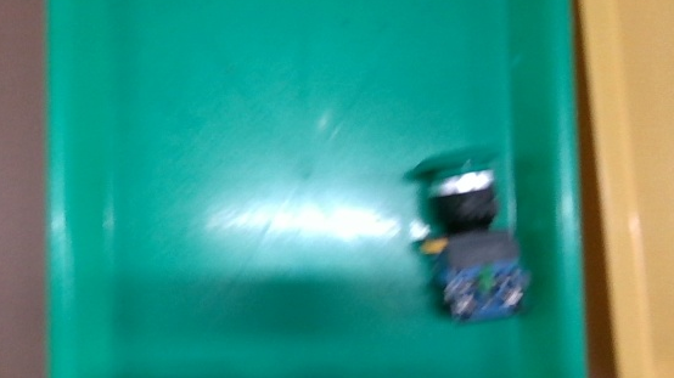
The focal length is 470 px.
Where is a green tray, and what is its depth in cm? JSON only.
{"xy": [251, 96], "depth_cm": 24.9}
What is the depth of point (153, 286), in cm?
24.7
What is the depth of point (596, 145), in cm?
21.5
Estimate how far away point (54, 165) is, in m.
0.228
